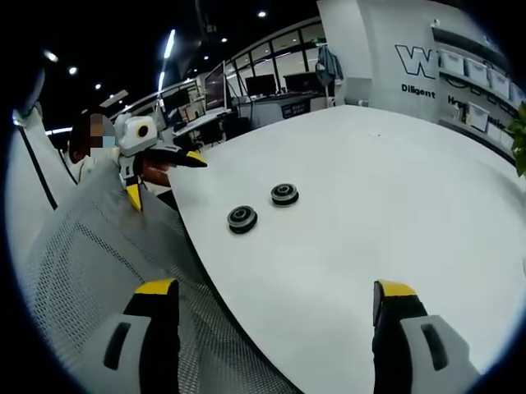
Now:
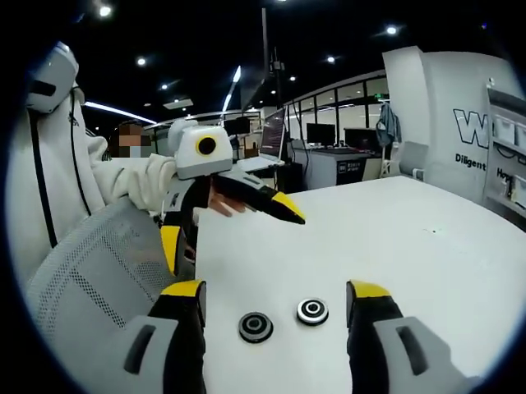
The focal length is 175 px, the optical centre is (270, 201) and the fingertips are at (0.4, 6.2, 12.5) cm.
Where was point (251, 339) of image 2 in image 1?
[241, 227]
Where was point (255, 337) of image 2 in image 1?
[243, 224]
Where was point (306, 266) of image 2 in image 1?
[270, 172]
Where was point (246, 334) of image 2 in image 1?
[235, 223]
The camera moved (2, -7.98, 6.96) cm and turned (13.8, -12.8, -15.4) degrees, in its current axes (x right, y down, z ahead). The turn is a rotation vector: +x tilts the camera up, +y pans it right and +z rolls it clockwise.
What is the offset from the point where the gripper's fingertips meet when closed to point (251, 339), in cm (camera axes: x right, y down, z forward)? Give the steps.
Same point in image 1: (241, 227)
Lens distortion: too large to triangulate
Depth by eye ≈ 15.8 cm
Right of the camera ≈ -2.3 cm
Down from the camera ≈ 16.3 cm
From the fingertips = (right, down, depth) - fingertips = (-2.3, 16.3, 15.8) - (0.4, 6.2, 12.5) = (-2.7, 10.1, 3.3) cm
Between the fingers? no
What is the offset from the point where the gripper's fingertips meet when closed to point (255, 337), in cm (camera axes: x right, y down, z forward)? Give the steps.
Same point in image 1: (243, 224)
Lens distortion: too large to triangulate
Depth by eye ≈ 15.9 cm
Right of the camera ≈ -1.8 cm
Down from the camera ≈ 16.1 cm
From the fingertips = (right, down, depth) - fingertips = (-1.8, 16.1, 15.9) - (0.4, 6.2, 12.5) = (-2.2, 9.9, 3.4) cm
Between the fingers? no
